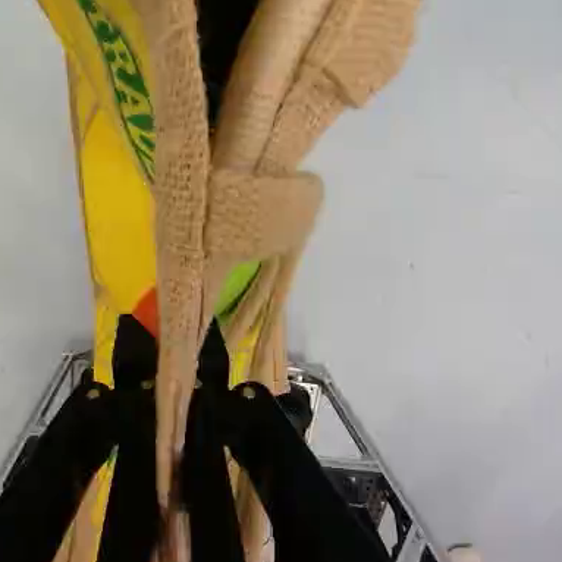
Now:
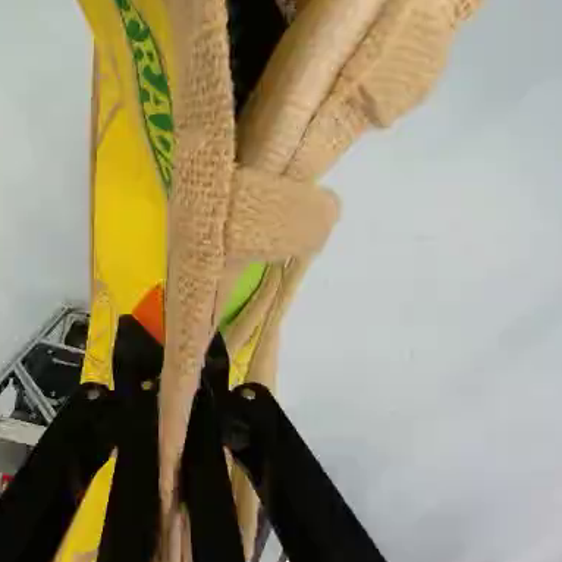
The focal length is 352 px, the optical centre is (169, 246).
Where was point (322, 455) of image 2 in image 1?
[418, 474]
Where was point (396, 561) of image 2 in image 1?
out of view
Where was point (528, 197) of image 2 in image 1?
out of view
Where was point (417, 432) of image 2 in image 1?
[535, 430]
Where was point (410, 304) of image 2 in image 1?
[523, 277]
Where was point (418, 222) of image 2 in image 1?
[530, 166]
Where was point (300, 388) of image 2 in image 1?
[384, 401]
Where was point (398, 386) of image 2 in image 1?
[510, 381]
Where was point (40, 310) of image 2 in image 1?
[41, 354]
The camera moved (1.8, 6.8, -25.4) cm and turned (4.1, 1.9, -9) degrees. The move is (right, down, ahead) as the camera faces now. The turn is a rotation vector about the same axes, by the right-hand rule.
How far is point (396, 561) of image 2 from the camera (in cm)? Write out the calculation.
Same point in image 1: out of view, so can't triangulate
Depth by eye ≈ 116.2 cm
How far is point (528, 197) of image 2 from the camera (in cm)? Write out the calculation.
Same point in image 1: out of view, so can't triangulate
Depth by eye ≈ 92.9 cm
